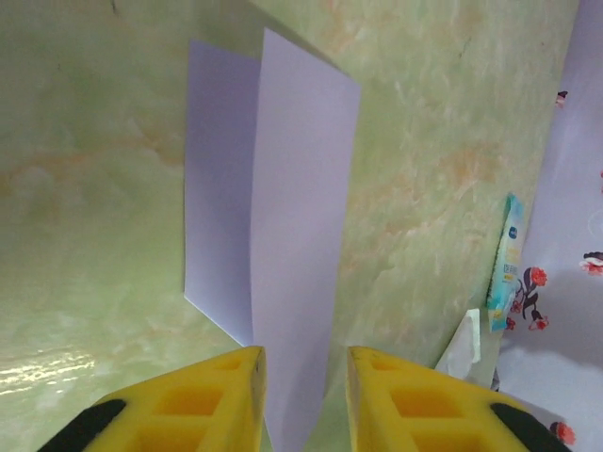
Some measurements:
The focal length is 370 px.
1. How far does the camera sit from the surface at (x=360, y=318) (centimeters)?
25.7
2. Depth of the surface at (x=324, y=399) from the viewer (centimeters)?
24.4
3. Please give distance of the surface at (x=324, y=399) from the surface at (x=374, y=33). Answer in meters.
0.229
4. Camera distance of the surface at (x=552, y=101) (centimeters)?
54.6
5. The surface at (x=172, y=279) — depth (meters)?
0.146
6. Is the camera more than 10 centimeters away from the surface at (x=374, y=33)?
yes
